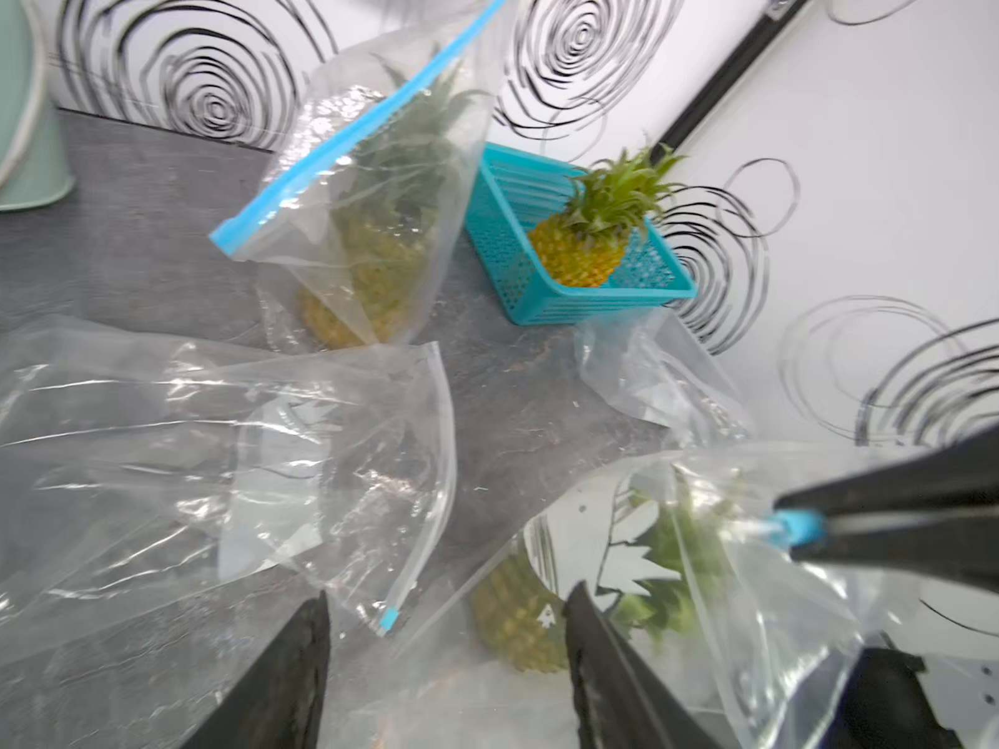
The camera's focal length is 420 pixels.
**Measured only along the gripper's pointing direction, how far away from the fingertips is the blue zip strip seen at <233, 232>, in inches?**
6.0

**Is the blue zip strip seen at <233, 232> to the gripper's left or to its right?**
left

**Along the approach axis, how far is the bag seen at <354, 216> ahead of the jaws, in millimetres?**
221

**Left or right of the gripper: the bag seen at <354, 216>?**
left

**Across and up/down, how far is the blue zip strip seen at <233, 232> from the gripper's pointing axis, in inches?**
4.1 left; 2.2 up

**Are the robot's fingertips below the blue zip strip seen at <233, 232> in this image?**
yes

